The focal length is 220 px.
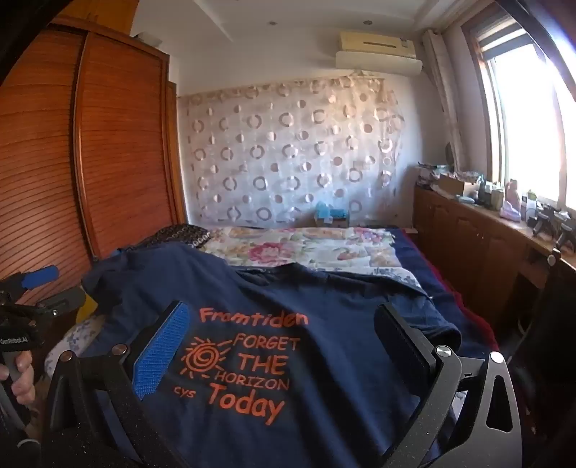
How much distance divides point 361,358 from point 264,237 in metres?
1.256

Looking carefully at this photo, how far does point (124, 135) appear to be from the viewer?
0.857 meters

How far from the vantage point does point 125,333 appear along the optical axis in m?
0.289

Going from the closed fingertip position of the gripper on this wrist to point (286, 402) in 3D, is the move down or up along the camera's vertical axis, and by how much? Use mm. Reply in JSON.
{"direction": "down", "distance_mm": 153}

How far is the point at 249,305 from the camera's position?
0.388 m

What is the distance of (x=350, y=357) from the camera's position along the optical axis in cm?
25.8

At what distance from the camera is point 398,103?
169.4 centimetres

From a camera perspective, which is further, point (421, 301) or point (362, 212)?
point (362, 212)

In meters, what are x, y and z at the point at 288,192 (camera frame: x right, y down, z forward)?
(0.065, -0.460, 2.178)

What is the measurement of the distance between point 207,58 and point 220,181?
1.499 meters

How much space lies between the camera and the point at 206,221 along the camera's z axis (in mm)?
2403

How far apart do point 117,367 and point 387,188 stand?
2305 mm

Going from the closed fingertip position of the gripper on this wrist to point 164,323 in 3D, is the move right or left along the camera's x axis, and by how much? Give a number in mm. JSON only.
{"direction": "left", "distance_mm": 55}

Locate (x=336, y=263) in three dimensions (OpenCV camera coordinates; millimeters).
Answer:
(276, 126, 1091)

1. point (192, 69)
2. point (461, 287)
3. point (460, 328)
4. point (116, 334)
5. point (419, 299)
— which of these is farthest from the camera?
point (192, 69)

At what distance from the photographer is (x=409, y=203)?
2.025 metres

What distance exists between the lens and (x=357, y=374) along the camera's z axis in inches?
8.98

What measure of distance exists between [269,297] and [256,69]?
231.1cm

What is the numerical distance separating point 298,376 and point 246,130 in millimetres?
2197

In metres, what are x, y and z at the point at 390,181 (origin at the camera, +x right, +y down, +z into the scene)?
(1.083, -0.564, 1.971)

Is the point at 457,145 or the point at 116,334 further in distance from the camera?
the point at 457,145

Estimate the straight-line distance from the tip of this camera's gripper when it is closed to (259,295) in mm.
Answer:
290

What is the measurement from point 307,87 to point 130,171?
173.7cm

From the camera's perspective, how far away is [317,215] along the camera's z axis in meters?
2.105

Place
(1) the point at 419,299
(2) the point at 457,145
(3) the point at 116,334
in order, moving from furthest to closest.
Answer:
1. (2) the point at 457,145
2. (1) the point at 419,299
3. (3) the point at 116,334

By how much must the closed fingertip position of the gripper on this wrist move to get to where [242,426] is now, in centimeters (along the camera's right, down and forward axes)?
(-4.4, 16.8, 4.5)
